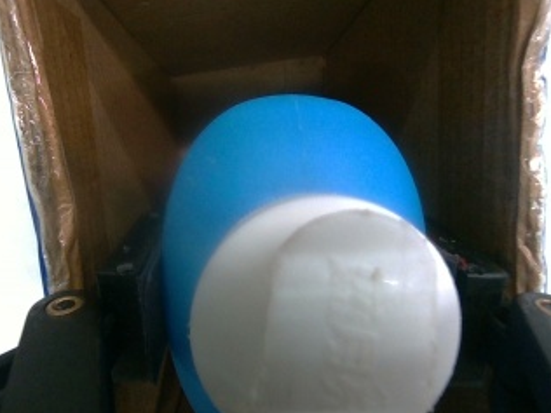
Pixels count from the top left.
Q: Find the depth of the white cap at (325, 312).
A: approx. 0.055 meters
Q: depth from camera for the surface at (525, 265)
A: approx. 0.067 meters
Q: Taking the box at (40, 173) as the closer one, how much farther is the surface at (550, 168)?
A: approx. 0.185 meters
Q: Work out how far the surface at (475, 363) is from the camera's viewpoint.
A: approx. 0.074 meters
